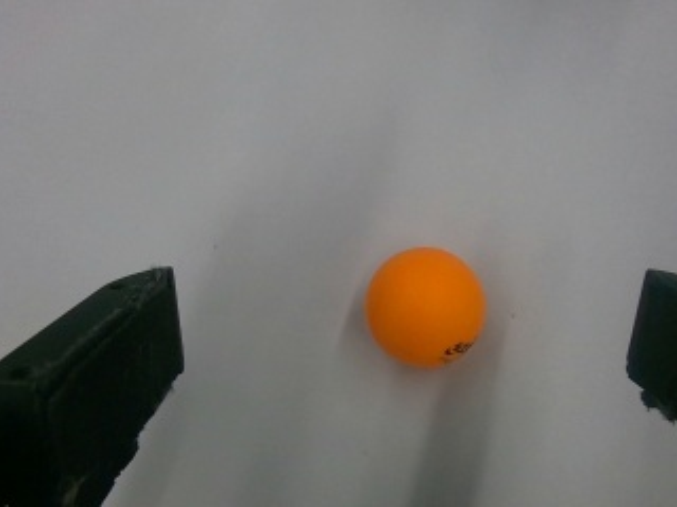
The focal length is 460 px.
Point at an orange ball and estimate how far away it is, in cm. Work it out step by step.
Location: (424, 292)
Opposite edges: (383, 265), (466, 347)
Size in the image = √((466 − 383)² + (347 − 265)²) = 117 px
Actual size ≈ 3.7 cm
Distance from the camera = focal length × actual size / size in the image = 460 × 3.7 / 117 = 14.5 cm
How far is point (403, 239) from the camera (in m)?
0.192
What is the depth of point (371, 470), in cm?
16.5
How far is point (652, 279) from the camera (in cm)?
8.3
